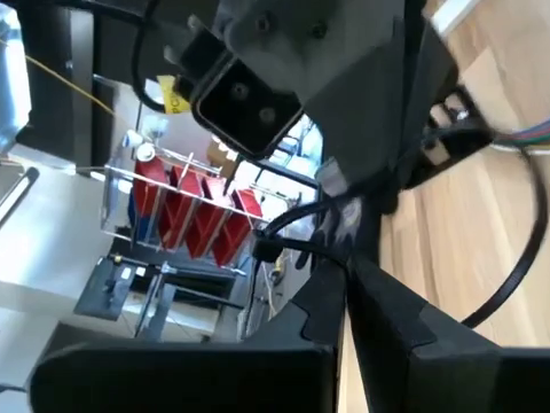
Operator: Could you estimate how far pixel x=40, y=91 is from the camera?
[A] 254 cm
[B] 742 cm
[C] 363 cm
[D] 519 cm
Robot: [C]
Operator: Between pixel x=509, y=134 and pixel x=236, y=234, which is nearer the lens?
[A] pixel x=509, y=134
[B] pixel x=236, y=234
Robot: [A]
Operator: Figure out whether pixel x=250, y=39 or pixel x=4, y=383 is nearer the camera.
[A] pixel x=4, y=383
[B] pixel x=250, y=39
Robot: [B]
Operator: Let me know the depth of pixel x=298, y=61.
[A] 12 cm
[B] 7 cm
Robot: [A]
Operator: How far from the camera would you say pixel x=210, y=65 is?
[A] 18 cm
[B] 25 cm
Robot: [A]
